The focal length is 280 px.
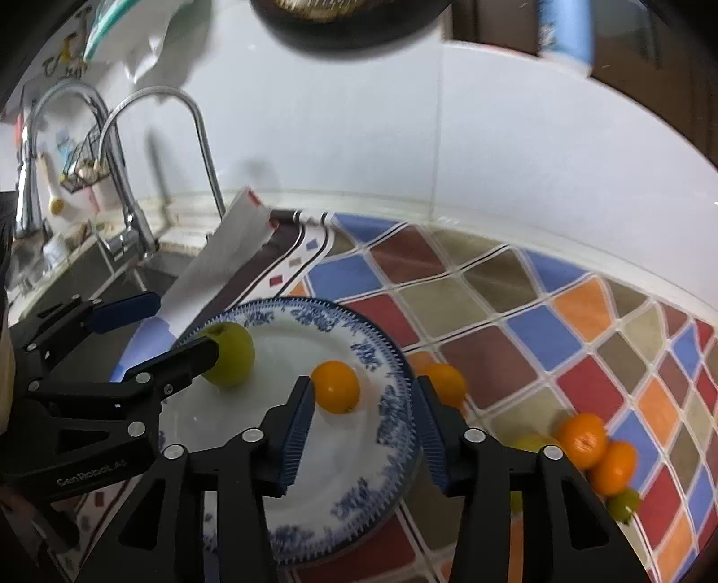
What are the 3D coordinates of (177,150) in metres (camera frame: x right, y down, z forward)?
(-0.321, -0.275, 0.343)

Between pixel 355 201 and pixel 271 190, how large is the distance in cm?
12.8

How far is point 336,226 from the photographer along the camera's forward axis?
1.035 feet

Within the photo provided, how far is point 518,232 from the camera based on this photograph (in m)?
0.27

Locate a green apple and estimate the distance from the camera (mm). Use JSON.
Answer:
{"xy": [231, 358], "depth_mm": 177}

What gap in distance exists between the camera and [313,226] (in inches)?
13.07

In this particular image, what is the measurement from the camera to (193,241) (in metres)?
0.40

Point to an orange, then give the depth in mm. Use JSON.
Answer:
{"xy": [336, 386], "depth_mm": 172}

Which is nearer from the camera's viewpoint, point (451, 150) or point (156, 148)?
point (451, 150)

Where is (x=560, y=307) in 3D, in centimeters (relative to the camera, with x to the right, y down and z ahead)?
(21.8, -0.1, 24.9)

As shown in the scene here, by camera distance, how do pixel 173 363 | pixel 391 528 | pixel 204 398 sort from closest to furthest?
pixel 173 363
pixel 391 528
pixel 204 398

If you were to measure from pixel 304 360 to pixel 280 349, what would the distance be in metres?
0.03

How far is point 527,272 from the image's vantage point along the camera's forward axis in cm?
25.8

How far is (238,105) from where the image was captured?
265 mm

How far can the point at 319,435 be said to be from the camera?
0.17m

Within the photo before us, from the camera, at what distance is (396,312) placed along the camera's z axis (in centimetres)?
25.5

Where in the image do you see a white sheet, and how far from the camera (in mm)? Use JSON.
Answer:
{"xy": [225, 265], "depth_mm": 293}

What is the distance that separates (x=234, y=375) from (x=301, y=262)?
0.567 feet

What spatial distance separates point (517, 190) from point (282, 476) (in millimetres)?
306

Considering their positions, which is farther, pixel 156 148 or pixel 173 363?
pixel 156 148
